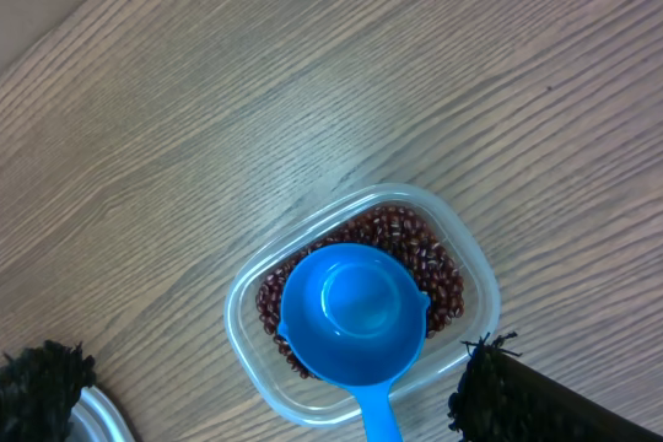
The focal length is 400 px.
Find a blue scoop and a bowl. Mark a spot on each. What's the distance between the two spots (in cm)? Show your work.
Blue scoop: pixel (354, 300), depth ≈ 27.2 cm
Bowl: pixel (312, 403), depth ≈ 25.9 cm
Gap in the image plane ≈ 7.1 cm
Depth gap = 27.2 - 25.9 = 1.3 cm
Total distance = √(gap in the image plane² + depth gap²) = √(7.1² + 1.3²) = 7.2 cm
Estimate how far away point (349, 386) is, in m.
0.238
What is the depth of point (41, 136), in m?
0.365
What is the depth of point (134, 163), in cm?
34.7
